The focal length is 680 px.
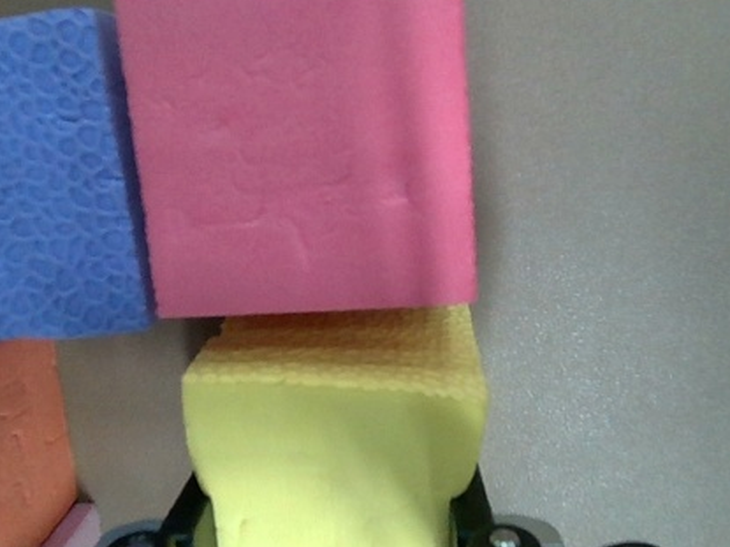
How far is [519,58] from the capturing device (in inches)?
6.60

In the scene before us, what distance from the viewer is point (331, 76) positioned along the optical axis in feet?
0.38

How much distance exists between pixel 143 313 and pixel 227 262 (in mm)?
19

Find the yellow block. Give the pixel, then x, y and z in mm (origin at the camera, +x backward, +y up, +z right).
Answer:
[336,481], at (-132, -39, -5)

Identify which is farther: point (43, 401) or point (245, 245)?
point (43, 401)

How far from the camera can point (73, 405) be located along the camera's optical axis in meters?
0.20

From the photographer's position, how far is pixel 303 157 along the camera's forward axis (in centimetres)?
11.8

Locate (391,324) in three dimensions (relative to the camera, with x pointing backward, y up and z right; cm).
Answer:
(-15.0, -1.1, 0.6)

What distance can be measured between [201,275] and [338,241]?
1.01 inches

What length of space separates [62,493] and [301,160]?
0.14 metres

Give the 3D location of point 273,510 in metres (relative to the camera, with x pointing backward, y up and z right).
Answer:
(-0.134, -0.045, -0.018)

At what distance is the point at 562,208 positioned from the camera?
0.18 m

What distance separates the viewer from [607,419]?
19.1cm

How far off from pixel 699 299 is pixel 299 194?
0.395ft

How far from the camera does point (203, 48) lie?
0.375 ft

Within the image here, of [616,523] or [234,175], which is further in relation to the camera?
[616,523]

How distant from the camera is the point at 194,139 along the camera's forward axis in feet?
0.39
